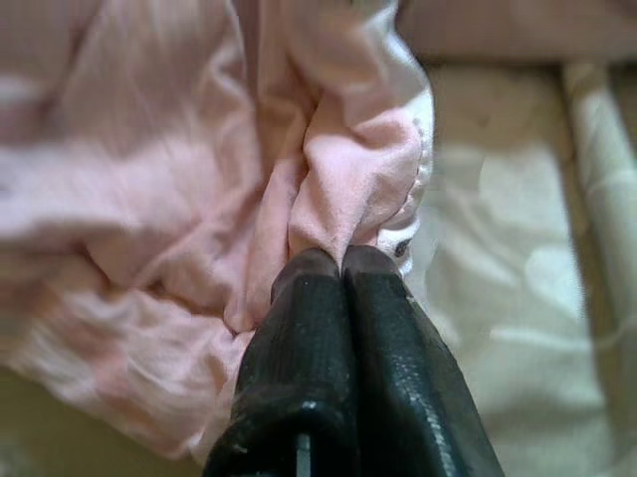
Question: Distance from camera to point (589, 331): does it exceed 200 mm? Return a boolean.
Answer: false

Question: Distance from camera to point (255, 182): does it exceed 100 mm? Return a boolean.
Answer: true

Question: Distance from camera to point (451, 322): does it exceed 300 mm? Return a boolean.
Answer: false

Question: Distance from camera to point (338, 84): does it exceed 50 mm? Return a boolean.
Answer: true

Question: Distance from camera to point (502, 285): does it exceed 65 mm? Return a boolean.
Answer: true

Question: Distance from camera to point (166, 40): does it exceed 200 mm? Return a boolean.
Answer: false

